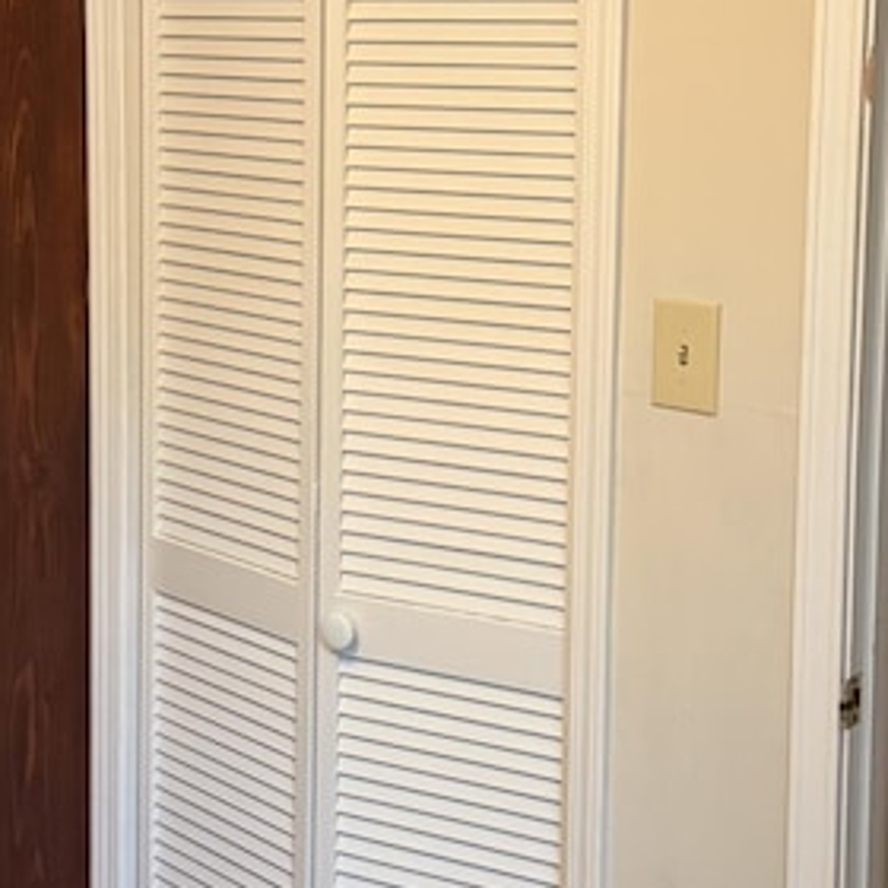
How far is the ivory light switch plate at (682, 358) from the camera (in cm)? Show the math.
Edge pixels: (688, 301), (684, 414)
Actual size ≈ 12.8 cm
Size in the image = √((688 - 684)² + (414 - 301)²) = 113 px
Focal length ≈ 1930 px
Depth = focal length × actual size / size in the image = 1930 × 12.8 / 113 = 218.6 cm
